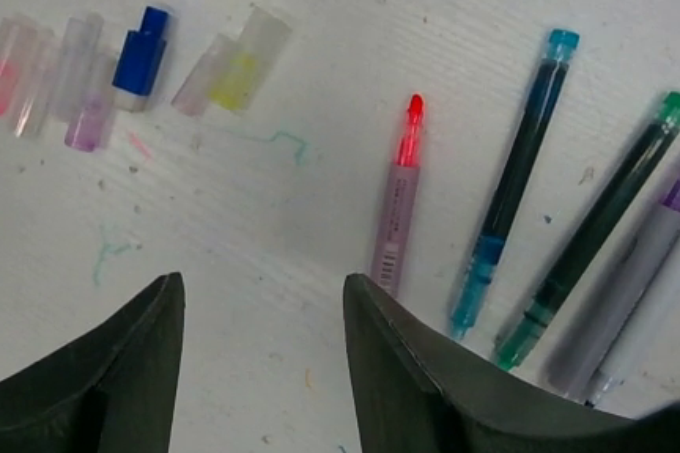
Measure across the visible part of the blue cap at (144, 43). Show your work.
True size: about 3.2 cm
Opposite edges: (130, 91), (155, 8)
Size in the image = sqrt((155 - 130)^2 + (91 - 8)^2) = 87 px
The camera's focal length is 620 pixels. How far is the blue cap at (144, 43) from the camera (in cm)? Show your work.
Depth = focal length * true size / size in the image = 620 * 3.2 / 87 = 22.8 cm
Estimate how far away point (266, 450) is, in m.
0.253
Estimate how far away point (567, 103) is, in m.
0.217
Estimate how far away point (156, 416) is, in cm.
11.2
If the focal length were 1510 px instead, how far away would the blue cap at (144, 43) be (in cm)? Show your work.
Depth = focal length * true size / size in the image = 1510 * 3.2 / 87 = 55.5 cm
